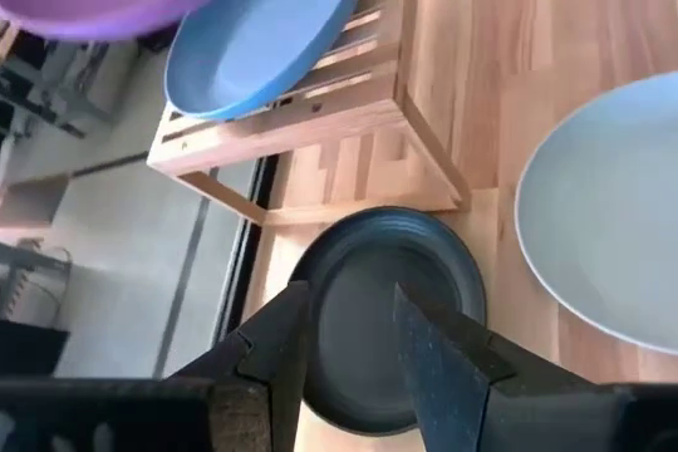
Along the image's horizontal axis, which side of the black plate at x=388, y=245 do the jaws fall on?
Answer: left
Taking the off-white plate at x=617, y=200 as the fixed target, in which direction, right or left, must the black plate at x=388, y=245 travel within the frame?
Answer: right
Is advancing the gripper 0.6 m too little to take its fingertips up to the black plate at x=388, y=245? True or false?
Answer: false
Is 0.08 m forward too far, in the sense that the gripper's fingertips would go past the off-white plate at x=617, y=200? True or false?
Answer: false
